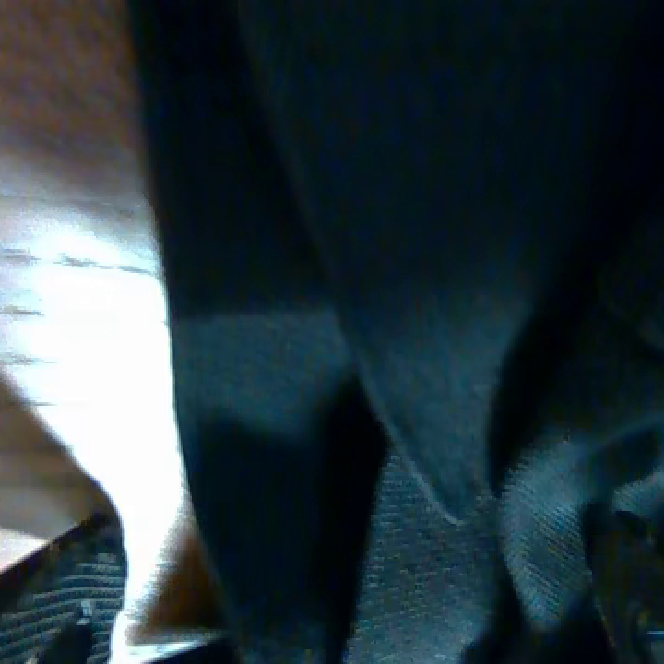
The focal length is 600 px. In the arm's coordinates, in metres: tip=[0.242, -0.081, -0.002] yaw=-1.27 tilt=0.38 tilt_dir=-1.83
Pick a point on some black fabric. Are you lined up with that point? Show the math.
Black fabric: pixel (550, 222)
Spot straight below the gripper: (355, 545)
Gap right in the picture ≈ 0.025 m
Gap up in the picture ≈ 0.052 m
Picture right, in the arm's axes = (cos(yaw), sin(yaw)) = (cos(-1.27), sin(-1.27)) = (0.296, -0.955)
Picture up, in the arm's axes = (-sin(yaw), cos(yaw)) = (0.955, 0.296)
Move = gap right · picture right + gap up · picture up = 0.025 · (0.296, -0.955) + 0.052 · (0.955, 0.296) = (0.057, -0.008) m
Target = tip + move = (0.242, -0.081) + (0.057, -0.008) = (0.299, -0.089) m
Distance to move = √(0.057² + (-0.008)²) = 0.058 m
Lined up (within 0.02 m)? 0.058 ≥ 0.02, so no
